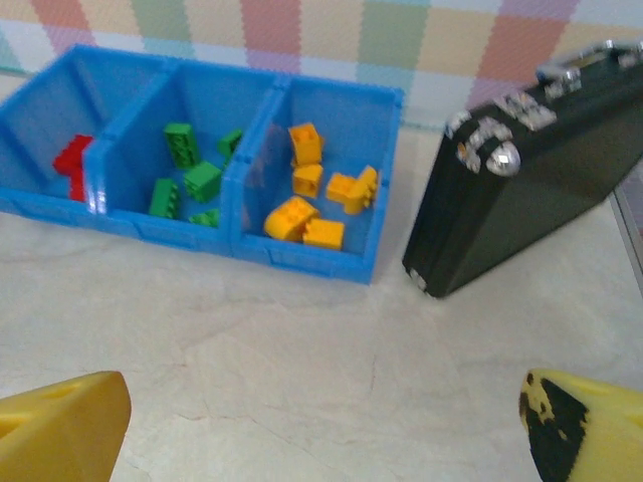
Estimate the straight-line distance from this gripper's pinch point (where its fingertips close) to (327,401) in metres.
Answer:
0.301

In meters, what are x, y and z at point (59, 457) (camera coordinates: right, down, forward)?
(-0.046, 0.039, 0.071)

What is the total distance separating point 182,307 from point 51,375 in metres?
0.134

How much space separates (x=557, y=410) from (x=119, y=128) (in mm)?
468

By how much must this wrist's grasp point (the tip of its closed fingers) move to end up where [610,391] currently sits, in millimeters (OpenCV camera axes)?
(56, -6, -16)

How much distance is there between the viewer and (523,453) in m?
0.348

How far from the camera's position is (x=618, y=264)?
474 millimetres

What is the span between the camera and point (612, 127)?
0.314 metres

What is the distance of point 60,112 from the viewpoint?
52.1cm

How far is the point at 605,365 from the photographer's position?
0.398 m

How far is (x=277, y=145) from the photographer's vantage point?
474 mm

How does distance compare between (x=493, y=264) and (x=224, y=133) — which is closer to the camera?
(x=493, y=264)

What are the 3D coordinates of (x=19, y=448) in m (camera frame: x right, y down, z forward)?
(-0.047, 0.033, 0.062)

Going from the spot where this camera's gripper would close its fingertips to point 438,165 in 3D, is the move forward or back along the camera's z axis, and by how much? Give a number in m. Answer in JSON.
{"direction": "forward", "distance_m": 0.226}

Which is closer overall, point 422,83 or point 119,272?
point 119,272

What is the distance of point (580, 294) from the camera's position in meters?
0.447

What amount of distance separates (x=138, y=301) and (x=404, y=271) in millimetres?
300

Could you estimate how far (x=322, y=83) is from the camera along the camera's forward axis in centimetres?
49.0

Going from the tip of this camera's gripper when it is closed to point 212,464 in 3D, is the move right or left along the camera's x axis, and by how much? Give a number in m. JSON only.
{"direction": "left", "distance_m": 0.091}

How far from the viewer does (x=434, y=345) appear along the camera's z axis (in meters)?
0.406

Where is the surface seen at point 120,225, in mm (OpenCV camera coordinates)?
(-215, -18, 430)

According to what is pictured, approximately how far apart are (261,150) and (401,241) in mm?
201

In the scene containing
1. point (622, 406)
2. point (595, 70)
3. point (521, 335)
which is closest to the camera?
point (622, 406)

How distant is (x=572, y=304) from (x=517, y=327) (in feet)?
0.252

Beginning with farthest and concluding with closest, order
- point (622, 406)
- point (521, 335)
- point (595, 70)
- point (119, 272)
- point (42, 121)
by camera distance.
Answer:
point (42, 121)
point (119, 272)
point (521, 335)
point (595, 70)
point (622, 406)

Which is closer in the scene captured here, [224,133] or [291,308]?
[291,308]

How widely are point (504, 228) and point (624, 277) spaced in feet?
0.757
